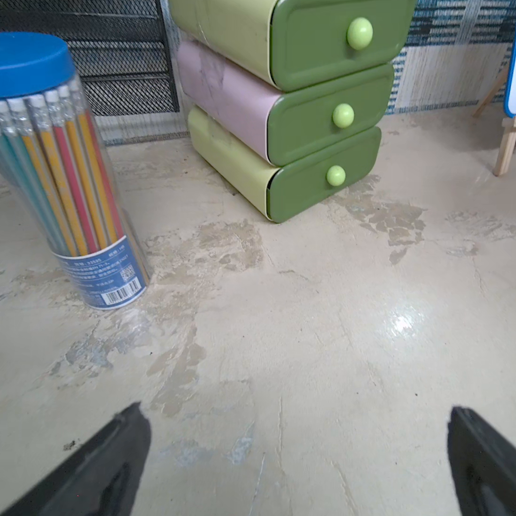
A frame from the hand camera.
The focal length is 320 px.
**Question:** Distance from the jaw tips to the green drawer located at column 301, row 129 along the approach axis? (Unit: cm) Round it.
**Answer:** 27 centimeters.

**Question:** What depth would a depth sensor at the camera report for the drawer knob located at column 361, row 27? (Unit: cm) Round it.
**Answer:** 28 centimeters.

**Question:** Could you work out how far sideways the hand needs to shift to line up with the drawer knob located at column 361, row 27? (Unit: cm) Round it.
**Answer:** 5 centimeters to the right.

**Question:** The drawer knob located at column 361, row 27 relative to the end effector axis, up/down, as seen from the wrist camera? (Unit: cm) Round it.
**Answer:** 12 centimeters up.

